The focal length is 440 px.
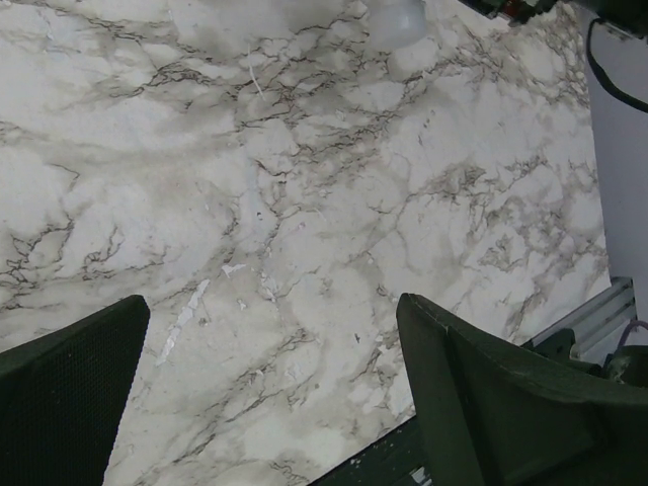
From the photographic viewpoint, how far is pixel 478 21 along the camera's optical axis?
0.492 metres

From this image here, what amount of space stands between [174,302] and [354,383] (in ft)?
0.558

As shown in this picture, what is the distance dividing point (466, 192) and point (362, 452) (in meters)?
0.274

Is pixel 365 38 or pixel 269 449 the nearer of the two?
pixel 269 449

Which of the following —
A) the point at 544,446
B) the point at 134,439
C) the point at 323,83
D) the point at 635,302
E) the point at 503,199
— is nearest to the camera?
the point at 544,446

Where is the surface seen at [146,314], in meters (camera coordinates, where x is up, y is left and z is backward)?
(-0.025, 0.061, -0.146)

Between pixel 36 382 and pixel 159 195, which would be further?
pixel 159 195

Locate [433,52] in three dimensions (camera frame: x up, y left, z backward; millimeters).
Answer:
(188, -107, -441)

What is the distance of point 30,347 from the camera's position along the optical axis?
0.091m

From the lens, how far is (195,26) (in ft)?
0.932

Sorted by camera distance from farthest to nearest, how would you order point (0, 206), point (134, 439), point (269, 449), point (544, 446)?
1. point (269, 449)
2. point (134, 439)
3. point (0, 206)
4. point (544, 446)

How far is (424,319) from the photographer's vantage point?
0.126 metres

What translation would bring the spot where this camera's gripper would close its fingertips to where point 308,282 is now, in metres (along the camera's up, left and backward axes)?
(-0.010, -0.006, -0.188)

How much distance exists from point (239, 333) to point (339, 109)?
0.642ft

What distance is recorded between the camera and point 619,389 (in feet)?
0.247

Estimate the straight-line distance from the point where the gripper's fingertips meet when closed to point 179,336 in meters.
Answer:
0.148

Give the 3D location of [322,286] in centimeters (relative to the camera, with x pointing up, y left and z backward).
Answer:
(-3.4, 0.2, -34.5)

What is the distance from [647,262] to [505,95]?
0.390 meters

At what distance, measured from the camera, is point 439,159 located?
44.3 cm

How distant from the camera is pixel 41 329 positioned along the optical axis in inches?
8.78

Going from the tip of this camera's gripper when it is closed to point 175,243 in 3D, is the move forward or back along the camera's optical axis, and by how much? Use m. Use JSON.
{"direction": "forward", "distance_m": 0.124}

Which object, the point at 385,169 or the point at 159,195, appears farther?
the point at 385,169

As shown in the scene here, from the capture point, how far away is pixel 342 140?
363mm

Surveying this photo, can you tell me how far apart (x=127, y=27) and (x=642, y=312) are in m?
0.812

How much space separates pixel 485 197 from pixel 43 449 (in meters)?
0.478

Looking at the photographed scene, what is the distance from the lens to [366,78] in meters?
0.382

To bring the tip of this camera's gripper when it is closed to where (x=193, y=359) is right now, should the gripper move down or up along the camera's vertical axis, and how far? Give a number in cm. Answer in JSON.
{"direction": "down", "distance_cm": 5.5}
